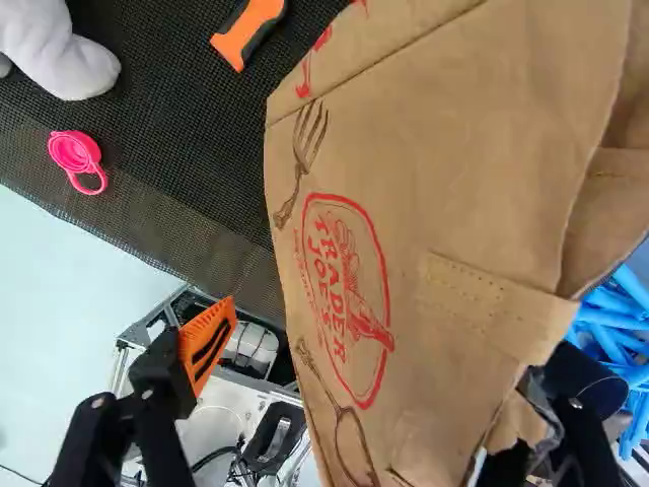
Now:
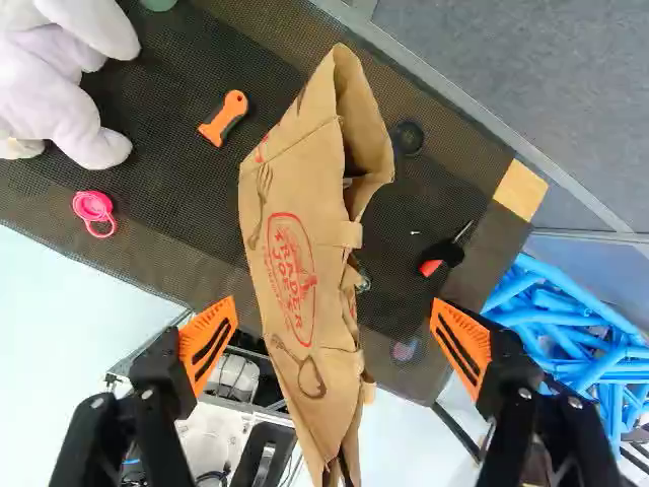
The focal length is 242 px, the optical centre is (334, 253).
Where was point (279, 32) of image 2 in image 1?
out of view
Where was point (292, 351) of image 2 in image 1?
[326, 381]
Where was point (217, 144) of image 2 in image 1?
[237, 68]
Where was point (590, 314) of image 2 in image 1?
[645, 318]
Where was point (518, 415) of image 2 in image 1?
on the gripper
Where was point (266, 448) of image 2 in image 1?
[281, 421]
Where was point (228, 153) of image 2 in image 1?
[252, 84]
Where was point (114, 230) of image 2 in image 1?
[104, 186]
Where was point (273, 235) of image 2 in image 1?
[312, 221]
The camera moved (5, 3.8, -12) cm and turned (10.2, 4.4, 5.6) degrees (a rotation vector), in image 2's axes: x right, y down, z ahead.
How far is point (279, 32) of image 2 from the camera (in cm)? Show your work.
In image 1: out of view, so can't triangulate
Depth by eye ~ 43.2 cm
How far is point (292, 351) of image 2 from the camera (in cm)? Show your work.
In image 1: (326, 381)
Lens distortion: small
With the camera's turn undone = (326, 381) rotated by (-10.2, -4.4, -5.6) degrees = (322, 444)
Shift in y = 444 - 351 = 93 px
Pixels from centre = 444 - 253 = 191 px
Depth = (focal length * move down - pixels from centre * move ahead) / shift = (242 * 3.8 - 191 * (-12)) / 93 = (919.6 - (-2292)) / 93 = 3211.6 / 93 = 34.5 cm
